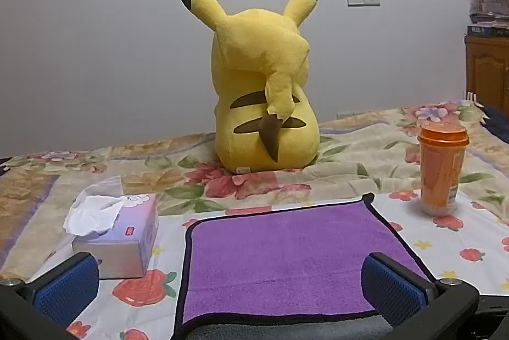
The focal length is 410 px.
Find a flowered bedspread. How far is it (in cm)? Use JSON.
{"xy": [4, 236], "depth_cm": 62.9}
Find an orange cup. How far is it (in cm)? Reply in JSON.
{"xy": [443, 141], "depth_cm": 53.9}
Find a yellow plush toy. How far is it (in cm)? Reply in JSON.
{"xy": [267, 124], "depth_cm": 82.9}
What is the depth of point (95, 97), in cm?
182.8
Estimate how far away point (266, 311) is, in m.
0.413
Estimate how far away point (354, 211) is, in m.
0.624
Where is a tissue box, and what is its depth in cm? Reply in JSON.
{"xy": [123, 251], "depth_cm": 48.7}
